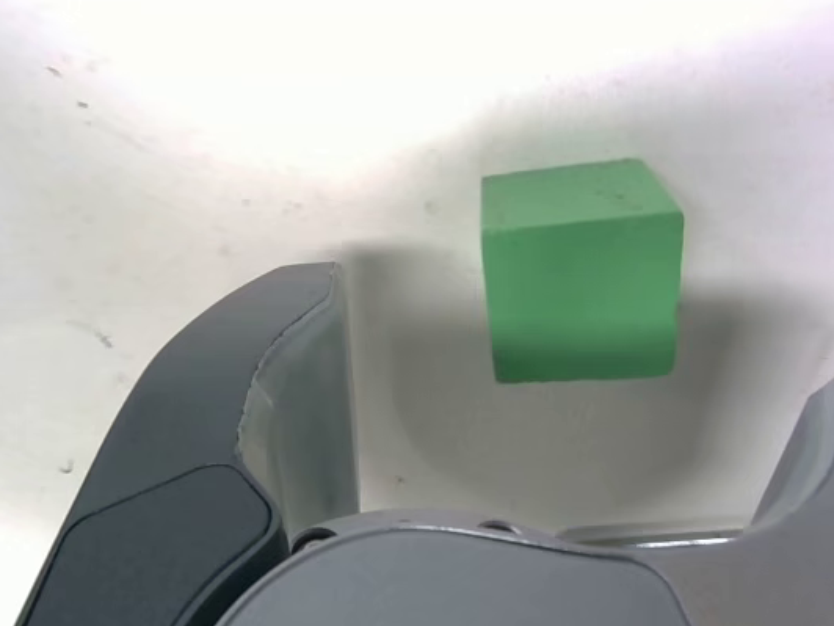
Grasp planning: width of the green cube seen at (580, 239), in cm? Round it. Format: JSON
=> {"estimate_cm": 4}
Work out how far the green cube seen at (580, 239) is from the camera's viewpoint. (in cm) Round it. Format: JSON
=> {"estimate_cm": 12}
